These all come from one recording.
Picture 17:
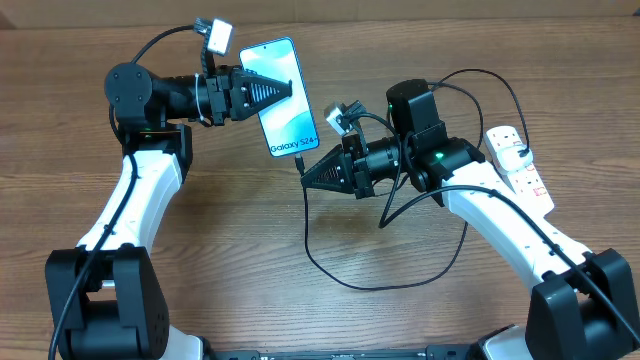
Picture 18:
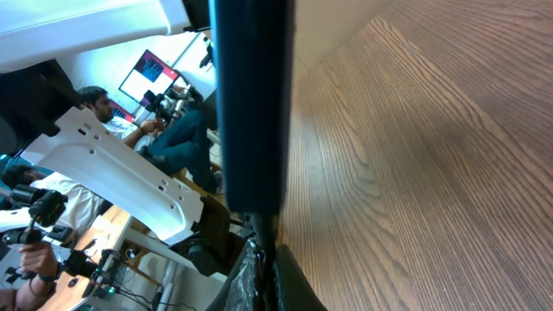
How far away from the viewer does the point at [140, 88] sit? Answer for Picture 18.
98.6 inches

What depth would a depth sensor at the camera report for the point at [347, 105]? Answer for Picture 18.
22.9 inches

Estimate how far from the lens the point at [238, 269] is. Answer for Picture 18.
2.9 inches

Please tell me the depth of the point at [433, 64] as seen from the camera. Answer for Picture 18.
18.3 inches

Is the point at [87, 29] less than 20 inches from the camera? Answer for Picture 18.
yes

